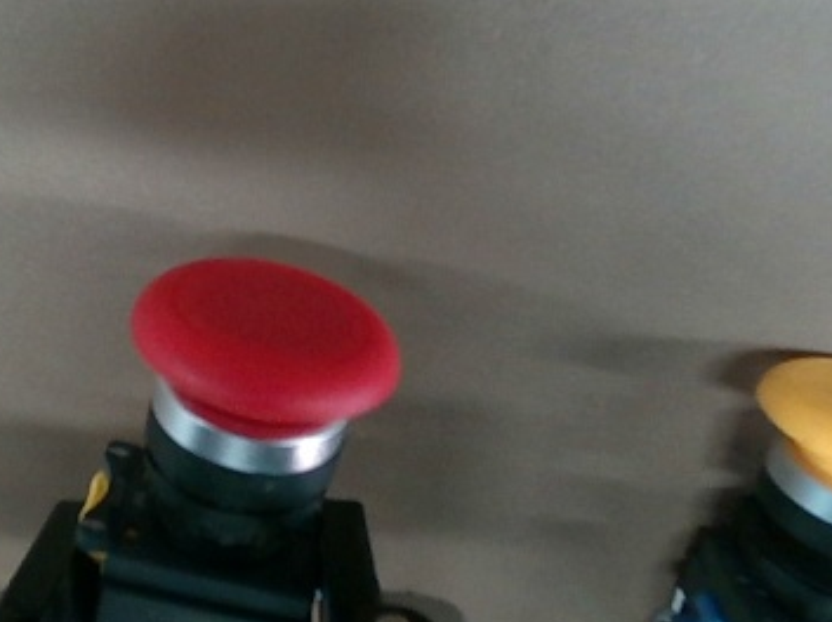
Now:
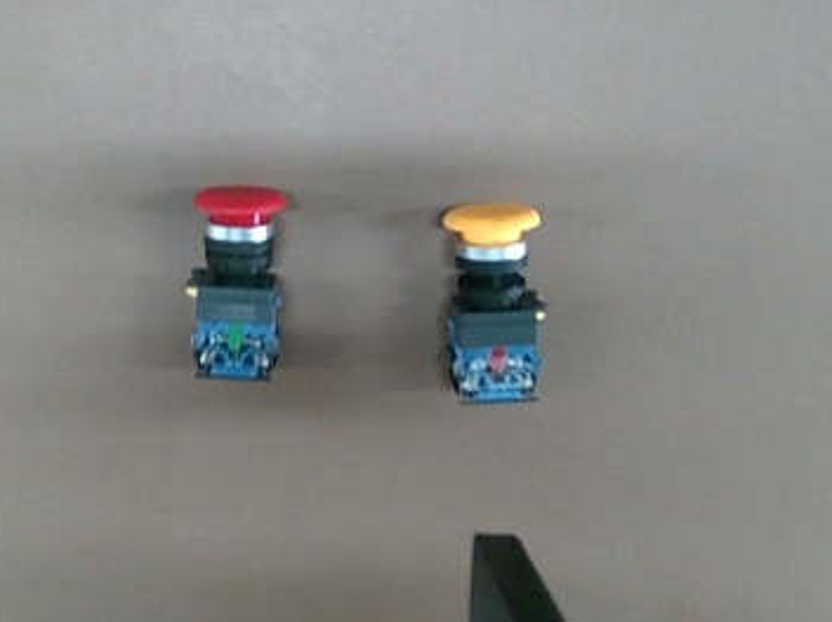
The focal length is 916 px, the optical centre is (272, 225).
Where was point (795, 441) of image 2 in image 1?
out of view
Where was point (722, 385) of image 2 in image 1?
out of view
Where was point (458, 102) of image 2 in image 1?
out of view
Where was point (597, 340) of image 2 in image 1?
out of view
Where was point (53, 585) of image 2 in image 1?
out of view
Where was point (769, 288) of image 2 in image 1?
out of view
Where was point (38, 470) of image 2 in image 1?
out of view
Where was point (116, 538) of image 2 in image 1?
out of view
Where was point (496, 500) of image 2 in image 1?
out of view
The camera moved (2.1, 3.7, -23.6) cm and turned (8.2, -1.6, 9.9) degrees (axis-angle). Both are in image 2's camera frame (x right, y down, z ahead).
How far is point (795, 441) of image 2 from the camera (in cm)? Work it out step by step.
Match in image 1: out of view, so can't triangulate
Depth by eye ≈ 40.6 cm
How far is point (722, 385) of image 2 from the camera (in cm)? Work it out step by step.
Match in image 1: out of view, so can't triangulate
Depth by eye ≈ 40.3 cm
